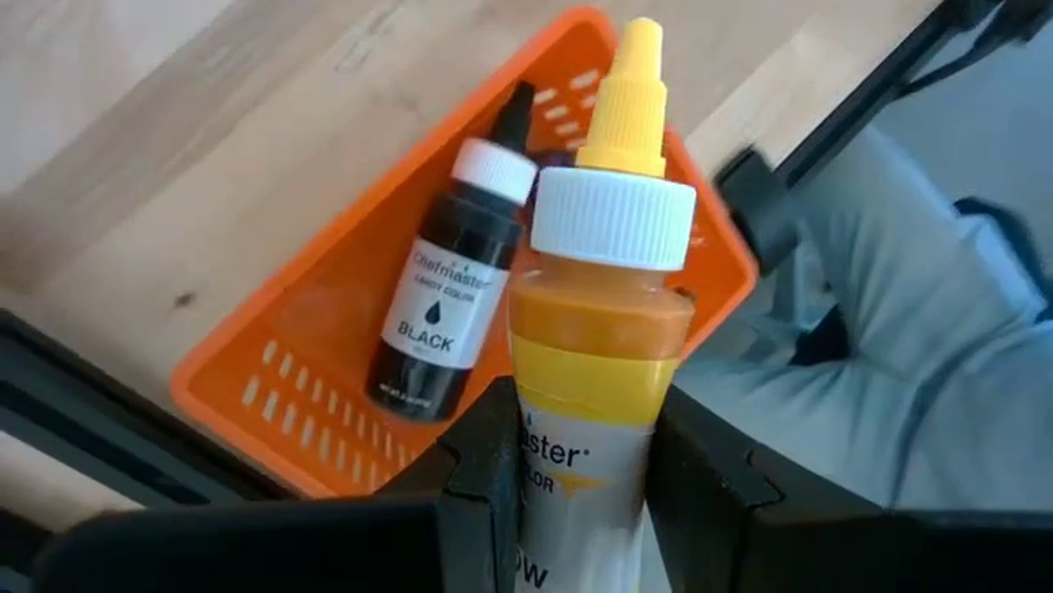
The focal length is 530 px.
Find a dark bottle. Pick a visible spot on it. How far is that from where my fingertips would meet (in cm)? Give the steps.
Where the fingertips would meet: at (580, 395), depth ≈ 11.0 cm
Dark bottle: at (454, 272), depth ≈ 17.6 cm
Ahead = object depth - fingertip depth = 17.6 - 11.0 = 6.6 cm
Right of the fingertips ≈ -3.5 cm
Down from the fingertips ≈ -2.9 cm
Total distance = √(ahead² + right² + down²) = √(6.6² + (-3.5)² + (-2.9)²) = 8.0 cm
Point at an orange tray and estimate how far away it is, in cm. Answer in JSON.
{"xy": [269, 381], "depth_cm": 16.7}
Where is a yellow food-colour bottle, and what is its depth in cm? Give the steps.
Position in the image: (601, 320)
Edges: (510, 302), (691, 308)
Size in pixels = √((691 - 510)² + (308 - 302)²) = 181 px
True size ≈ 2.9 cm
Distance from the camera = focal length × true size / size in pixels = 530 × 2.9 / 181 = 8.5 cm
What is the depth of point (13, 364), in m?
0.157
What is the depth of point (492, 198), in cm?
17.3
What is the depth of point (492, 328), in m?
0.214
